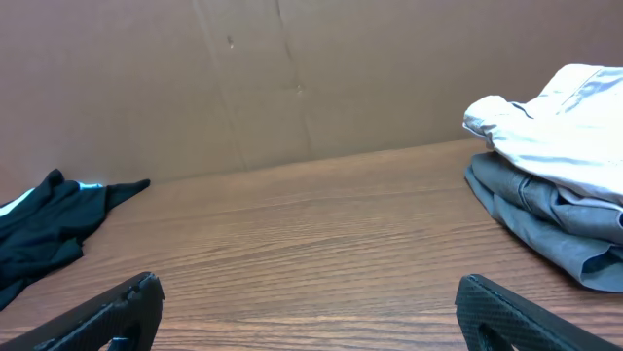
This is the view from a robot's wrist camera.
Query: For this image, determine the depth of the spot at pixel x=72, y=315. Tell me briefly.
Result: Seen from the camera, the spot at pixel x=72, y=315 lies at a depth of 6.5 cm.
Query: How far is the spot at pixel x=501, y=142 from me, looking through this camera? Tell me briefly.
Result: Along the camera's viewing axis, the spot at pixel x=501, y=142 is 36.9 cm out.
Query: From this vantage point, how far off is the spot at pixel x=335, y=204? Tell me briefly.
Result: The range from the camera to the spot at pixel x=335, y=204 is 48.4 cm.
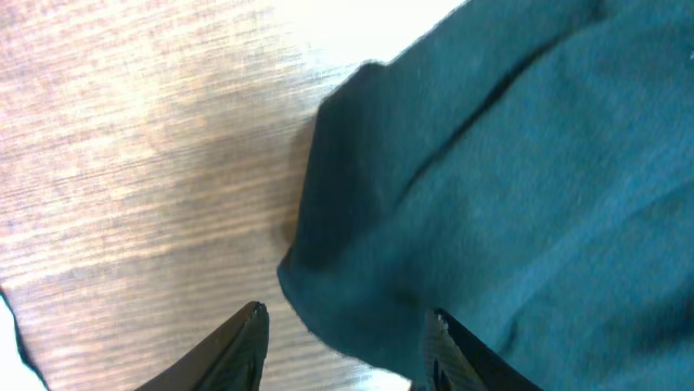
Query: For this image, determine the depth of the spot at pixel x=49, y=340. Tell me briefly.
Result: Seen from the camera, the spot at pixel x=49, y=340 lies at a depth of 15.9 cm.
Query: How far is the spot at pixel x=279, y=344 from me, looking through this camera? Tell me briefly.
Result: Along the camera's viewing axis, the spot at pixel x=279, y=344 is 15.9 cm out.
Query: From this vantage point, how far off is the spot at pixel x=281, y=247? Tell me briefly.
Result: The range from the camera to the spot at pixel x=281, y=247 is 15.5 cm.
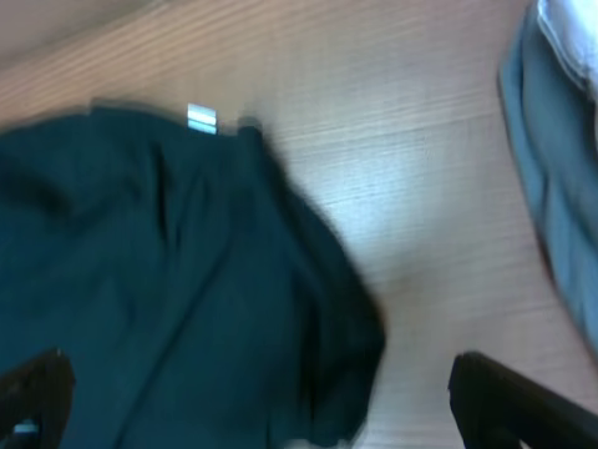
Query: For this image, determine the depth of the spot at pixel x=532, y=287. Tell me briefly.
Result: Seen from the camera, the spot at pixel x=532, y=287 lies at a depth of 29.4 cm.
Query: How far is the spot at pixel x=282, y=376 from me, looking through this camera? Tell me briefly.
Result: Along the camera's viewing axis, the spot at pixel x=282, y=376 is 31.9 cm out.
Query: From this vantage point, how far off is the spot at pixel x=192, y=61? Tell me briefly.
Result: The range from the camera to the spot at pixel x=192, y=61 is 34.7 cm.
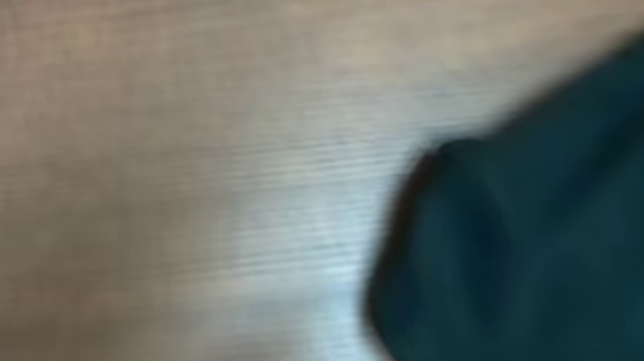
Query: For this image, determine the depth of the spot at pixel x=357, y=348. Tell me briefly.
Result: Seen from the camera, the spot at pixel x=357, y=348 lies at a depth of 27.4 cm.
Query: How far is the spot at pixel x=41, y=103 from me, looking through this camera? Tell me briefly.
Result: Along the camera's viewing axis, the spot at pixel x=41, y=103 is 27.8 cm out.
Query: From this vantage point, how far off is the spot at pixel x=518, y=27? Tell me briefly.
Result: The range from the camera to the spot at pixel x=518, y=27 is 30.3 cm.
